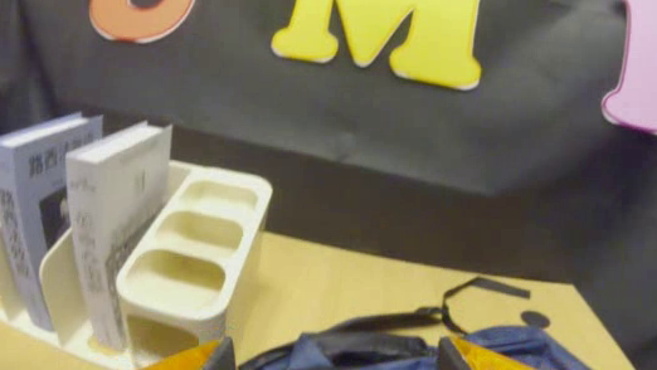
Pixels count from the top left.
(1) How far does the point at (x=224, y=52) sit from the light wooden tabletop at (x=354, y=278), in centimetres? Number only.
Solution: 51.9
(2) How far are the point at (x=595, y=100) and the point at (x=582, y=4) from each other, in centimetres? Number only.
Solution: 18.8
(3) When you look at this picture and think about how far things are from the camera, which would you say is nearer, the point at (x=62, y=327) or the light wooden tabletop at (x=354, y=278)?
Solution: point at (x=62, y=327)
(4) does the point at (x=412, y=325) sit closer to the lens than the point at (x=224, y=52) does
(yes/no)
Solution: Yes.
(5) Is the point at (x=595, y=100) in front of the point at (x=106, y=20), as seen from the camera? (yes/no)
Solution: Yes.
